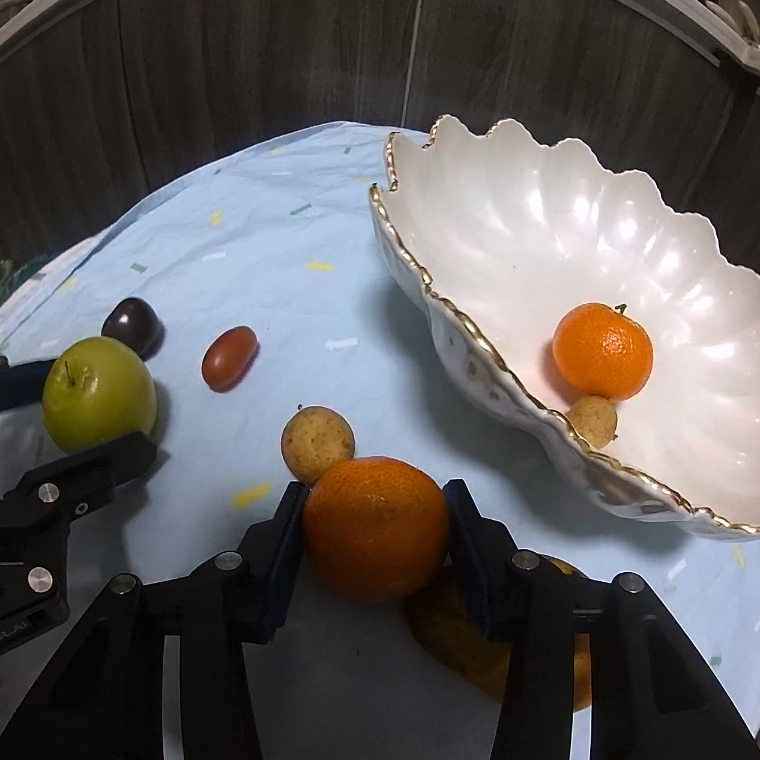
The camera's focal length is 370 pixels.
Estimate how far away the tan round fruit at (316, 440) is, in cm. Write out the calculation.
True span ≈ 2.5 cm
Edges: (286, 462), (345, 420)
Span in the image = √((345 - 286)² + (462 - 420)²) = 72 px
Depth = focal length · true span / span in the image = 370 · 2.5 / 72 = 12.8 cm
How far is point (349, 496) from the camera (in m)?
0.097
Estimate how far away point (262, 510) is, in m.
0.124
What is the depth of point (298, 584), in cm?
11.1
